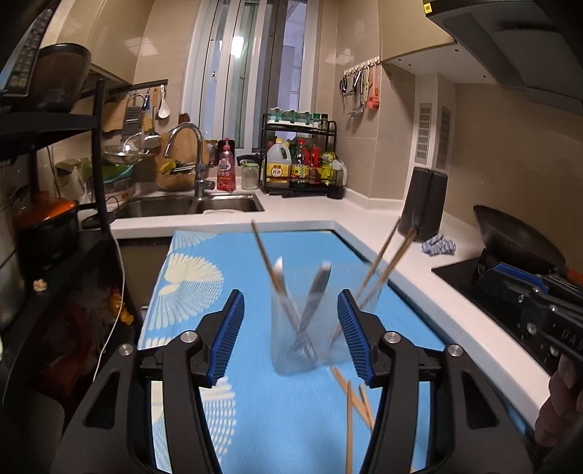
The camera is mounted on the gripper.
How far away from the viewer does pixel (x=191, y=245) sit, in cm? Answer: Looking through the camera, pixel (x=191, y=245) is about 59.8 centimetres away.
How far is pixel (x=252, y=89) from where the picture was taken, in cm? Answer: From the lens, pixel (x=252, y=89) is about 109.7 centimetres away.
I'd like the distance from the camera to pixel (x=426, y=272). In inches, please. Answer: Pixel (x=426, y=272) is at a depth of 19.1 inches.
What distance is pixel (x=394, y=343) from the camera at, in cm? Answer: Relative to the camera, pixel (x=394, y=343) sits at a depth of 7.0 centimetres.
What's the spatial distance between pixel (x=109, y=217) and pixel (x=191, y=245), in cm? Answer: The vector from pixel (x=109, y=217) to pixel (x=191, y=245) has a length of 42.5 centimetres.
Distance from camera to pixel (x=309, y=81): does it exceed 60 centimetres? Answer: yes
